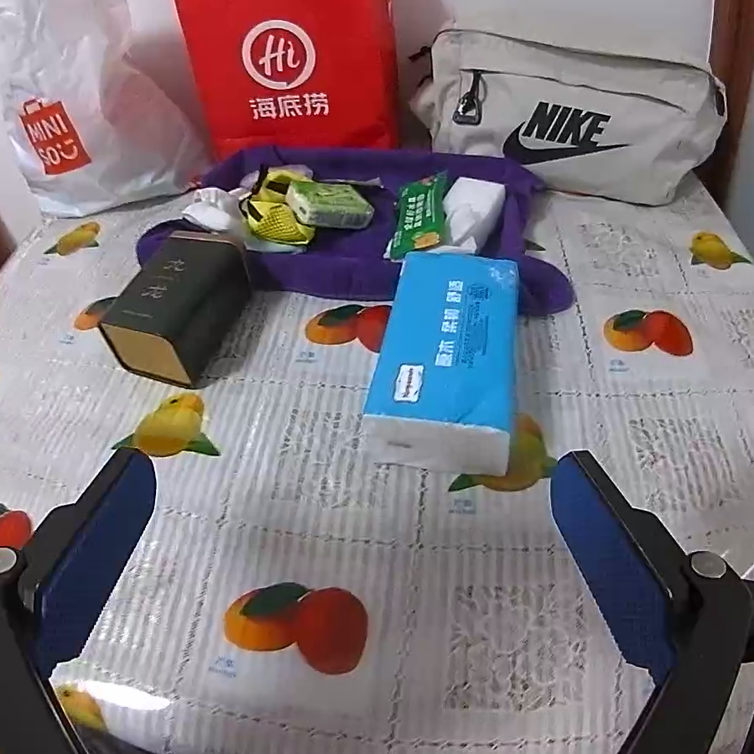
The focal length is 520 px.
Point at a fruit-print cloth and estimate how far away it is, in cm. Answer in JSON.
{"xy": [490, 678], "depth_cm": 22.0}
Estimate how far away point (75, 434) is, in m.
0.37
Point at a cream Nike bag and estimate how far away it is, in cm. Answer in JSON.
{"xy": [601, 110], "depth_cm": 48.2}
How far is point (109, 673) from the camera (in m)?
0.23
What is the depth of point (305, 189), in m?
0.50
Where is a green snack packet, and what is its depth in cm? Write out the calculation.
Pixel: (317, 204)
Opposite edges: (287, 202), (372, 207)
Apparent span = sqrt((372 - 287)^2 + (207 - 202)^2) = 85 px
Actual span: about 8.4 cm
Distance = focal length * actual span / apparent span = 520 * 8.4 / 85 = 51.4 cm
